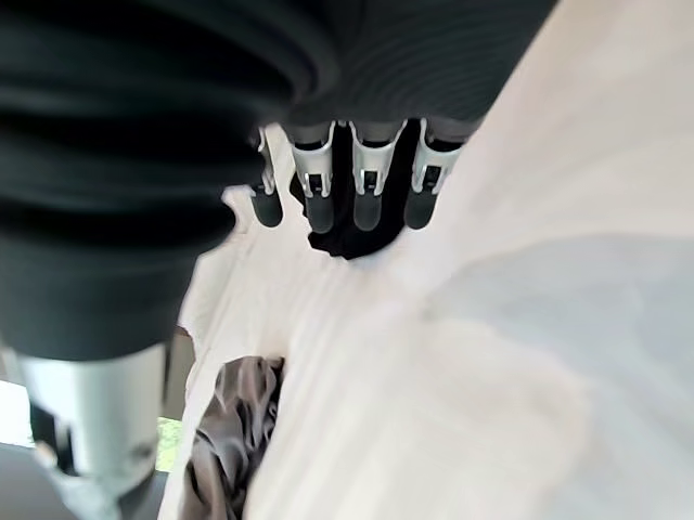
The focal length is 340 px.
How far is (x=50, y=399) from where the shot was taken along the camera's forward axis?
7.1 cm

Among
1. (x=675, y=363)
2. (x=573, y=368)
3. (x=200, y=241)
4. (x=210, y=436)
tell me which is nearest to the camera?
(x=200, y=241)

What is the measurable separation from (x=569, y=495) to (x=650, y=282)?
0.064 m

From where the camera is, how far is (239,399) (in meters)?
0.365

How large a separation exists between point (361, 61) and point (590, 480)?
4.67 inches

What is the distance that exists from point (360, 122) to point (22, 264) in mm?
72

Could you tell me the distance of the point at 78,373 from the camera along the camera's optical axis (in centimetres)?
6.3

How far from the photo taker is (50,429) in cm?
7.7

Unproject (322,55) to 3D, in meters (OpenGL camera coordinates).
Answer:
(-0.001, 0.037, -0.057)

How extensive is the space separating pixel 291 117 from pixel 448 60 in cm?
3.2

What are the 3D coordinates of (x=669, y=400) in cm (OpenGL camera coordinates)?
(8.5, -3.1, -8.4)

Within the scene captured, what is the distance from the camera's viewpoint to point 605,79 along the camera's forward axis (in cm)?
12.1

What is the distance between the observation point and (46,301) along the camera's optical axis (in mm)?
54

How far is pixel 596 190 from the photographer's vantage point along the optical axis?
0.369 feet

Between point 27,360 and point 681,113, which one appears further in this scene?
point 681,113

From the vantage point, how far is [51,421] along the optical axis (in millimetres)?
76

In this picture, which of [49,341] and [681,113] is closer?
[49,341]
